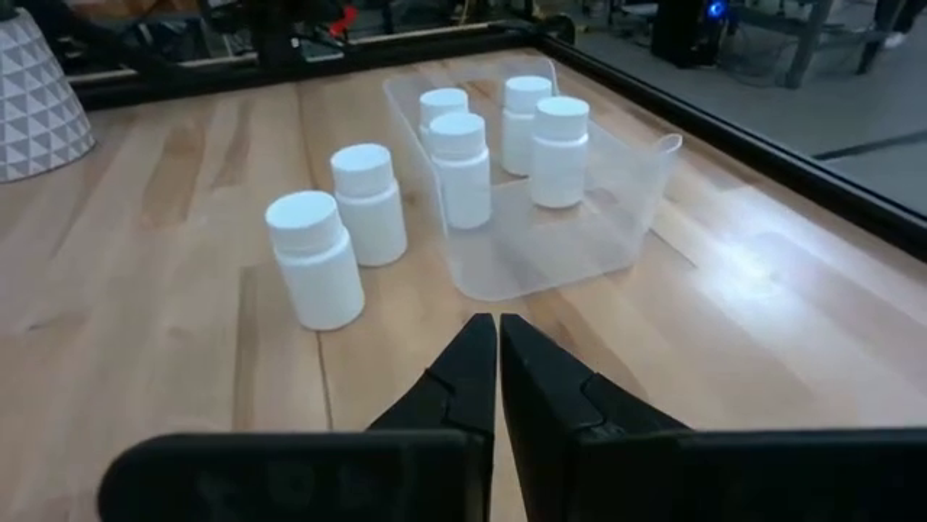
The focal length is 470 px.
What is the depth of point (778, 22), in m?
3.15
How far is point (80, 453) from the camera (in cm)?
21.3
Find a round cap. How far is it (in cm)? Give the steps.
Position in the image: (362, 161)
Opposite edges: (334, 174), (391, 166)
Apparent size = sqrt((391 - 334)**2 + (174 - 166)**2) = 58 px
Physical size ~ 3.4 cm
Distance = focal length * physical size / apparent size = 470 * 3.4 / 58 = 27.6 cm
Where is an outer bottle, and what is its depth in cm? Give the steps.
Position in the image: (310, 238)
Opposite edges: (295, 193), (339, 327)
Apparent size = sqrt((339 - 295)**2 + (327 - 193)**2) = 141 px
Physical size ~ 7.7 cm
Distance = focal length * physical size / apparent size = 470 * 7.7 / 141 = 25.7 cm
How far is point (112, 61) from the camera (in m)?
0.65
